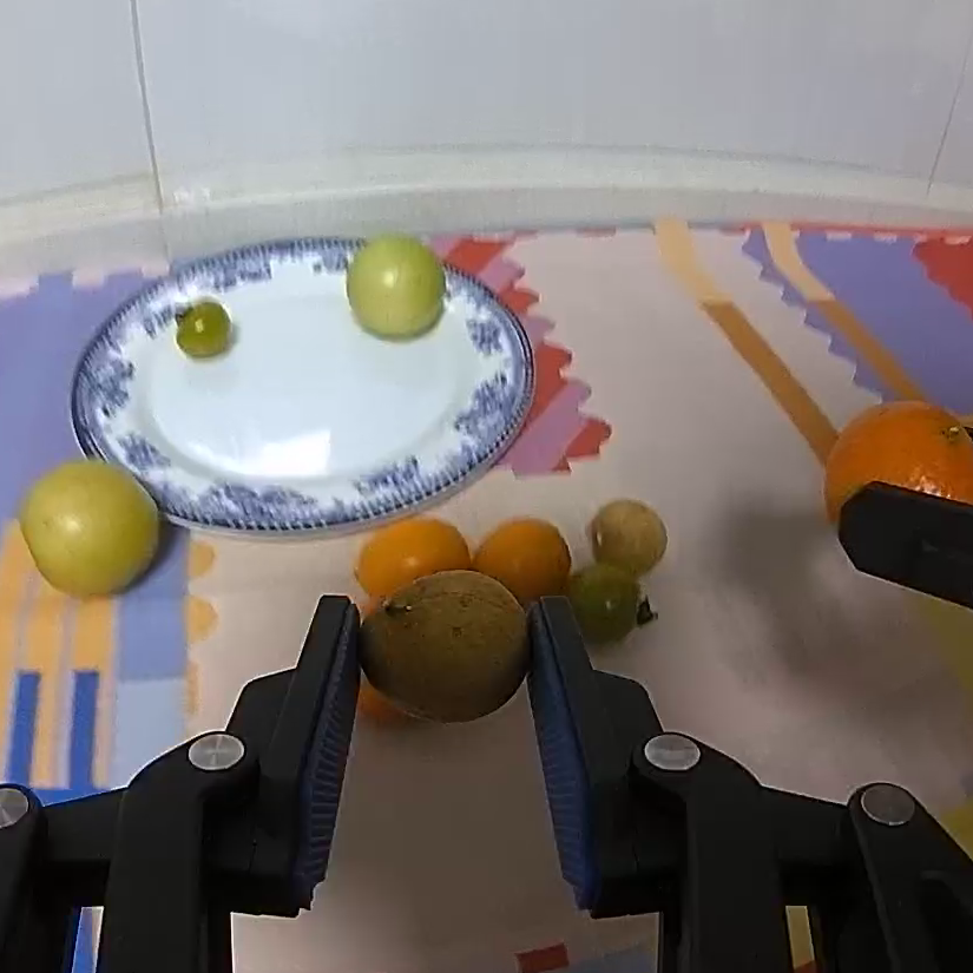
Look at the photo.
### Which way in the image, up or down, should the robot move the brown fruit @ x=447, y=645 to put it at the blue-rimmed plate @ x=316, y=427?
up

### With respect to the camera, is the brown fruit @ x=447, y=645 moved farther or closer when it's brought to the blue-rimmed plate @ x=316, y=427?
farther

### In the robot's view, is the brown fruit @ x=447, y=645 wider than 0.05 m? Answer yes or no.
No

